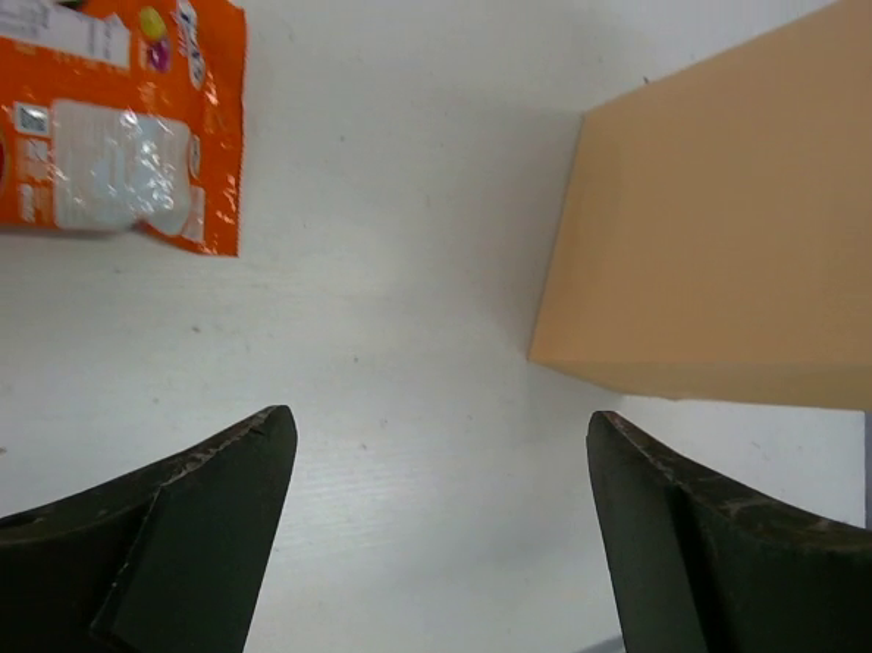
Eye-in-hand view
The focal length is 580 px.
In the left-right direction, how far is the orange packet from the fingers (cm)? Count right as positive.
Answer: -15.0
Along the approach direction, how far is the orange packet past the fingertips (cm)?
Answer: 17.8
